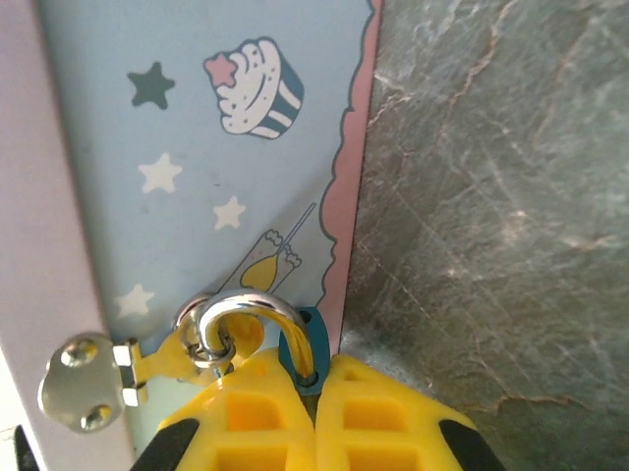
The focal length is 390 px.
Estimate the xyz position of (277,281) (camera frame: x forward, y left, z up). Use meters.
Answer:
(0.090, 0.010, -0.011)

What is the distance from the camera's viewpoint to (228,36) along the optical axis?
0.064 metres

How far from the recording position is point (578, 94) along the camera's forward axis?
5.2 cm

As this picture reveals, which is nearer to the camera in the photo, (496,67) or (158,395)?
(496,67)

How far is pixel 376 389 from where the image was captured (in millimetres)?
74

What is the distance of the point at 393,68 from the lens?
7.8cm

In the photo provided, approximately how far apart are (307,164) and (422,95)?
27 mm

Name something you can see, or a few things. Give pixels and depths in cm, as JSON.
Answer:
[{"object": "padlock", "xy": [300, 348], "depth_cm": 8.0}, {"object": "riveted metal hasp plate", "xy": [71, 385], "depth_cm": 7.0}]

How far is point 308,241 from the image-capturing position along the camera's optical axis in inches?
3.59

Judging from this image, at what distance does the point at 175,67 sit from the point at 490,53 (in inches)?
1.99

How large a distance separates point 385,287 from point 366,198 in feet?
0.074

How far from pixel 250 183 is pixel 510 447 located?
0.235ft

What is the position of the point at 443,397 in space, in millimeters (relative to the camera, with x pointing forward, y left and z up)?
(85, -28, -37)

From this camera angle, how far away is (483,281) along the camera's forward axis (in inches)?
2.77

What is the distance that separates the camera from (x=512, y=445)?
0.237 feet

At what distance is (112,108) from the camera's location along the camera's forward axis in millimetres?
59

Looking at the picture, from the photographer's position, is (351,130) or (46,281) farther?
(351,130)
